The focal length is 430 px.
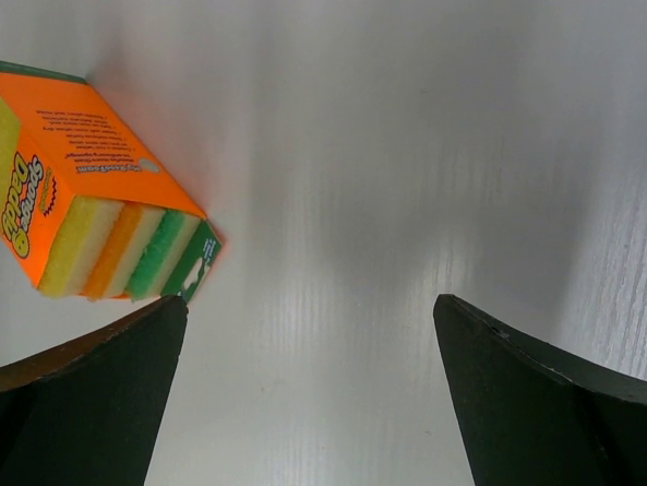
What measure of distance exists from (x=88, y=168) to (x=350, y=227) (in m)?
0.135

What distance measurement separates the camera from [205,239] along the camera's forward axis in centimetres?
24.7

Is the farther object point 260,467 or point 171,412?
point 171,412

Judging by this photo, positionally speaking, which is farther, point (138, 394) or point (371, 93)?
point (371, 93)

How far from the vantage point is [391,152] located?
0.624 ft

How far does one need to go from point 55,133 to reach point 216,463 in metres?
0.217

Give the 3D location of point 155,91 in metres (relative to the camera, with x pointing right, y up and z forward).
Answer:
(-0.101, 0.091, 0.254)

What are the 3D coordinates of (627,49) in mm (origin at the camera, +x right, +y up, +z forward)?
(104, 66, 146)

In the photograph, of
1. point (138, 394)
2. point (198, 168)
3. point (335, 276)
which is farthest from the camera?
point (198, 168)

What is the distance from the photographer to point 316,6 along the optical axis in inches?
7.79

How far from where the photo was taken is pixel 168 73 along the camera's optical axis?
0.809 feet

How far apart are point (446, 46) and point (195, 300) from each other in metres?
0.193

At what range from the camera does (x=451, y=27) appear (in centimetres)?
17.2

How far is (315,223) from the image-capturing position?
21.3 cm

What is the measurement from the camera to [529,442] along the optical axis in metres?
0.084

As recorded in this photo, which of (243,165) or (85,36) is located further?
(85,36)

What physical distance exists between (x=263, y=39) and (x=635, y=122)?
0.165 m

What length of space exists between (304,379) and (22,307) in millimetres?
284

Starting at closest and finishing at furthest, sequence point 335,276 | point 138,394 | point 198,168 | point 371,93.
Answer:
point 138,394, point 371,93, point 335,276, point 198,168

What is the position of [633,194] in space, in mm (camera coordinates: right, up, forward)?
(109, 17, 150)

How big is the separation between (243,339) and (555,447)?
193 millimetres

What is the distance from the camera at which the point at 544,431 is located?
0.257ft

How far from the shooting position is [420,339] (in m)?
0.195
